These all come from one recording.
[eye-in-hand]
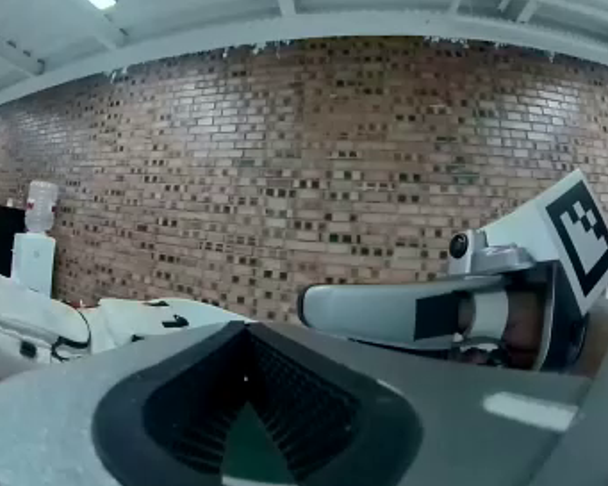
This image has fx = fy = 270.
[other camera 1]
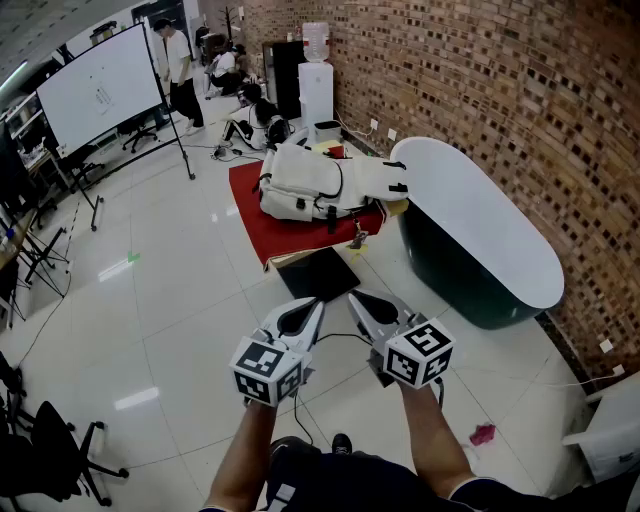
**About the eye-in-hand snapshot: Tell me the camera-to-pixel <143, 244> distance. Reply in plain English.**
Pixel <143, 244> sits about 1.63 meters away.

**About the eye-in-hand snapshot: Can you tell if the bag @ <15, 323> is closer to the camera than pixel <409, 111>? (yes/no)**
yes

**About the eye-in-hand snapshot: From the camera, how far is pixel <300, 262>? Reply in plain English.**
Estimated at 1.55 meters.

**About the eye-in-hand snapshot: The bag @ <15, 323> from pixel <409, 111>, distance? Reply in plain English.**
The distance is about 1.89 meters.

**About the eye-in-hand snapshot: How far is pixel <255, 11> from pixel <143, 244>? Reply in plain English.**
1.99 meters or so.

